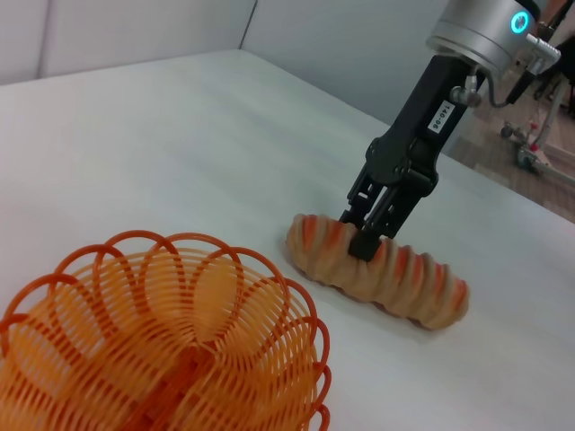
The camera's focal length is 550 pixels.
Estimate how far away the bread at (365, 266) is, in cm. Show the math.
Physical size ≈ 13.5 cm
Edges: (287, 234), (468, 308)
Apparent size = √((468 − 287)² + (308 − 234)²) = 196 px
Depth = focal length × physical size ÷ apparent size = 550 × 13.5 ÷ 196 = 37.9 cm
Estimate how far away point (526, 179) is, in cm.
343.0
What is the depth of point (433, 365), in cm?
36.3
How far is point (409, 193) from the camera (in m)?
0.35
